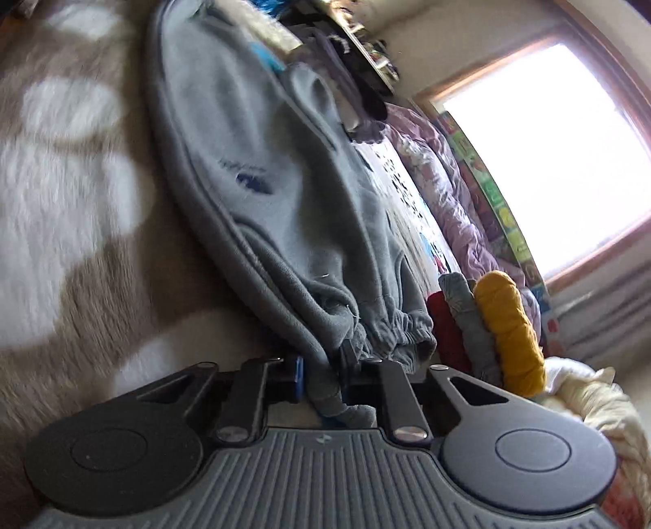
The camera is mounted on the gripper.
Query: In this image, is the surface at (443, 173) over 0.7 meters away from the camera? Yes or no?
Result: yes
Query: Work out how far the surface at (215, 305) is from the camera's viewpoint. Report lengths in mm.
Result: 130 millimeters
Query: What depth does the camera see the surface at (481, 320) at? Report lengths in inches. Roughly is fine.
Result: 15 inches
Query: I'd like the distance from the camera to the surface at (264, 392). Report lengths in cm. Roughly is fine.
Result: 8 centimeters
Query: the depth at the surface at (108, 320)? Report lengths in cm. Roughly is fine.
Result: 9 centimeters
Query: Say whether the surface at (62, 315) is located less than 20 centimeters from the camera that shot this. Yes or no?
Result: yes
